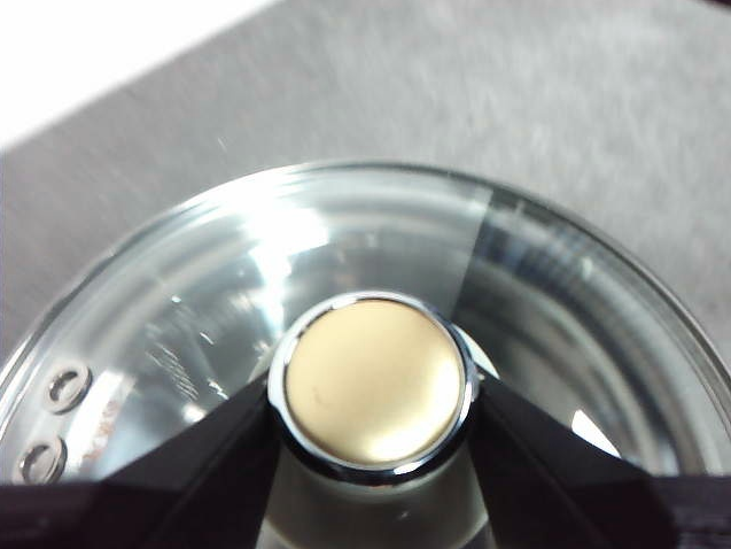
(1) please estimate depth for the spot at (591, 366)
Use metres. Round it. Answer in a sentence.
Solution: From the lens, the spot at (591, 366) is about 0.18 metres away.
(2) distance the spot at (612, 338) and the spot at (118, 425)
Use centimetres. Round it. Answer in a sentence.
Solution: Taking depth into account, the spot at (612, 338) and the spot at (118, 425) are 17 centimetres apart.
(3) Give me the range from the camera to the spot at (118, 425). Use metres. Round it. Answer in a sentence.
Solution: The spot at (118, 425) appears at a camera distance of 0.18 metres.
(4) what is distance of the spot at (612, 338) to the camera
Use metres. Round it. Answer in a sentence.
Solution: The spot at (612, 338) has a depth from the camera of 0.18 metres.
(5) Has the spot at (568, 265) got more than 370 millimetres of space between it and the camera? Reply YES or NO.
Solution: NO
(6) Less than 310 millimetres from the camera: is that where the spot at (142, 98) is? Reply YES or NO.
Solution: NO
